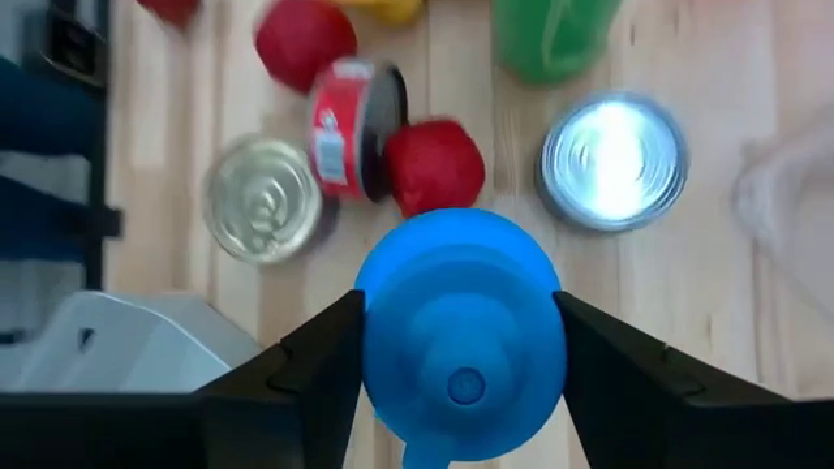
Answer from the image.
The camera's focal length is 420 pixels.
the silver can @ (613,159)_width (centimeters) = 8.3
deeper object, the red apple @ (433,166) vs the cap @ (463,386) = red apple
camera-to-small red-labelled tin @ (342,130) distance (centimeters) = 22.6
